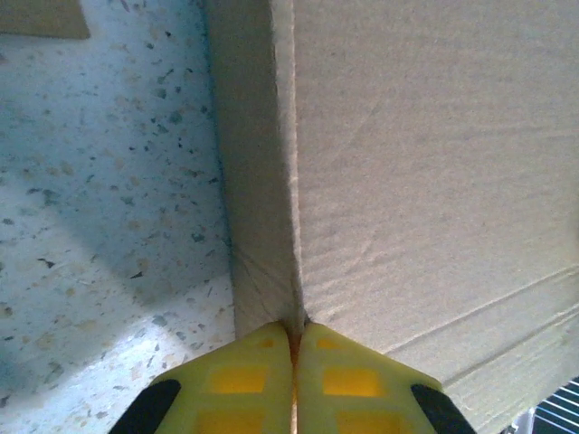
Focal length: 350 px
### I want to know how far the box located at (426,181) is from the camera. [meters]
around 0.165 meters

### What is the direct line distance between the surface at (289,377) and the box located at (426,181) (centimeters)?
around 12.7 centimeters

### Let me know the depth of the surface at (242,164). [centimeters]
around 10.1 centimeters

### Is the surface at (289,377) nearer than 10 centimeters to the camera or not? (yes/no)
yes

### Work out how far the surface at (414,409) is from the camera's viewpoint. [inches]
around 2.2 inches

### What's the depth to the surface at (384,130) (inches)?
around 5.6 inches

